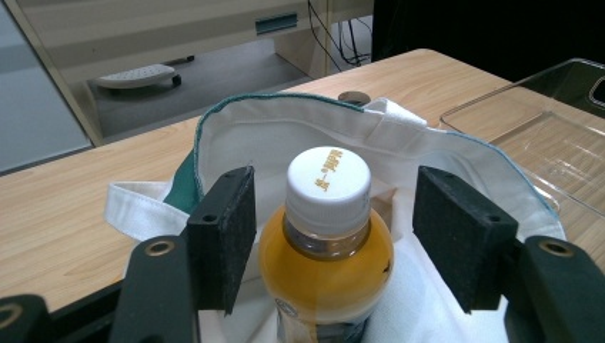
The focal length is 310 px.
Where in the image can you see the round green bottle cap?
This photo doesn't show any round green bottle cap.

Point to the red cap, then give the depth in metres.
There isn't a red cap in this view.

Find the distance between pixel <467, 55> and the camera. I need it in metres.
1.409 meters

